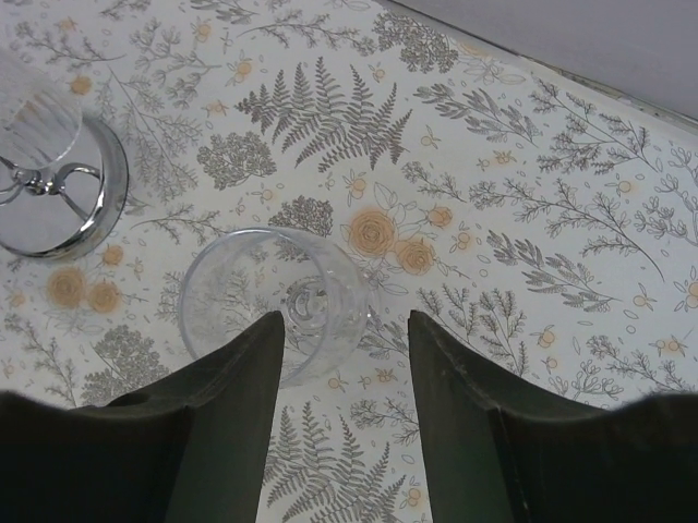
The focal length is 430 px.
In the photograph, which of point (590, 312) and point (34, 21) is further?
point (34, 21)

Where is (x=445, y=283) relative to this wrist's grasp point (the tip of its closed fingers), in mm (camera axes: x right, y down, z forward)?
(79, -5, 197)

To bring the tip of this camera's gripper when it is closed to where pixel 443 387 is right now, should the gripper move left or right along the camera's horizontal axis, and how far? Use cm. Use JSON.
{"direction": "right", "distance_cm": 2.2}

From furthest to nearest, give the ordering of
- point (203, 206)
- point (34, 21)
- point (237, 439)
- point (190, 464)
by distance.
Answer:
point (34, 21) → point (203, 206) → point (237, 439) → point (190, 464)

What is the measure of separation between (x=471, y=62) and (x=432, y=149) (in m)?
0.082

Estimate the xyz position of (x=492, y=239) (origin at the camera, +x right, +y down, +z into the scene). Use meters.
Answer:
(0.115, -0.022, 0.344)

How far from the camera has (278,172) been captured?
37.5cm

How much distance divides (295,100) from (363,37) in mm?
82

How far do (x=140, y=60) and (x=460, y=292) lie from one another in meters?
0.368

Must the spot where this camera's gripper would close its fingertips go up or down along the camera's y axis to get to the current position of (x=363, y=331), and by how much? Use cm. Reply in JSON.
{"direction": "down", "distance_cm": 3.5}

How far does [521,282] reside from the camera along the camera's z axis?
33.8cm

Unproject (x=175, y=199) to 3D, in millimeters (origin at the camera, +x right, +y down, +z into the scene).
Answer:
(-158, -60, 387)

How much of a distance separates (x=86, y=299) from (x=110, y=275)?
32 millimetres

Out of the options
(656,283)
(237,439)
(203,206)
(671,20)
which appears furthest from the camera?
(203,206)

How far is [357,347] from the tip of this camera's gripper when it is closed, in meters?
0.209

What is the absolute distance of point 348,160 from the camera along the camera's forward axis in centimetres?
36.7

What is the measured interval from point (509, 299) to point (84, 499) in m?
0.333

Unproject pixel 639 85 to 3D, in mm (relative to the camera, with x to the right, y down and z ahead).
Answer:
(230, -143, 335)

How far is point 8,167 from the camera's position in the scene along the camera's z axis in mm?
361

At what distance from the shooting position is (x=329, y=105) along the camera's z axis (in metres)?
0.374

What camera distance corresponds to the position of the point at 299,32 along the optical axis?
1.263 ft

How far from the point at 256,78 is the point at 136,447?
39.2 cm

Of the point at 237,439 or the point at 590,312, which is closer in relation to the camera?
the point at 237,439

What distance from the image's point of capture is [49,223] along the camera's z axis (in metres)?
0.382

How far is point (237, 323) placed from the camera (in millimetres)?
368

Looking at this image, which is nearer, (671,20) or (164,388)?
(164,388)

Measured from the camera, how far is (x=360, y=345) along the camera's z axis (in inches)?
13.87
